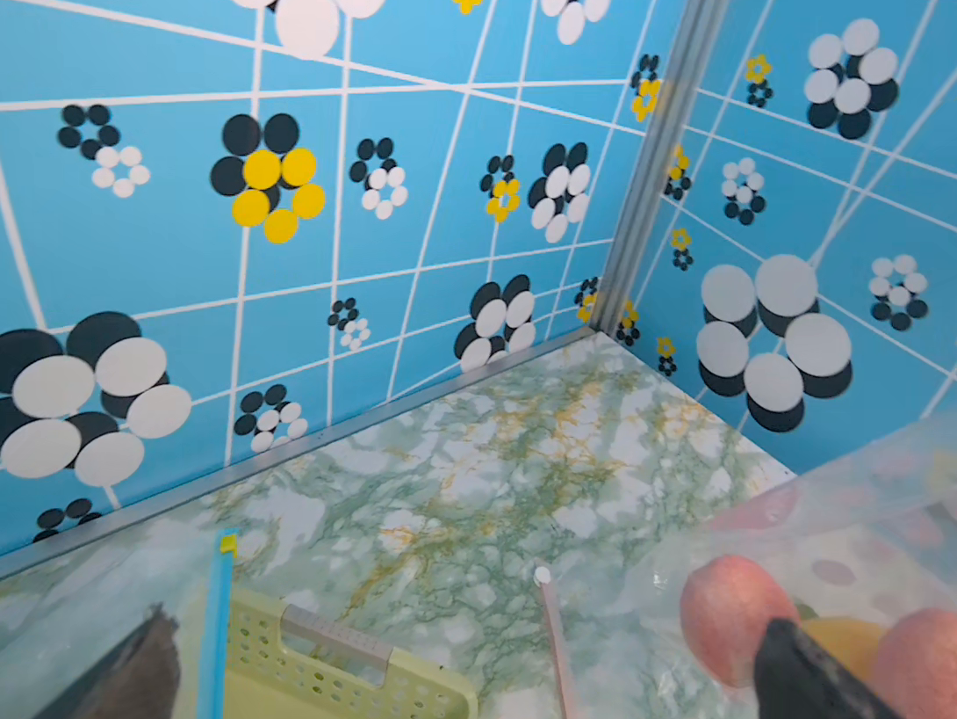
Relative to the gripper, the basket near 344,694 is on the left.
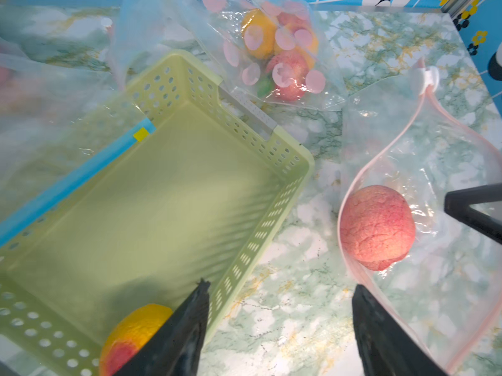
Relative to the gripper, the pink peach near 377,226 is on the right.
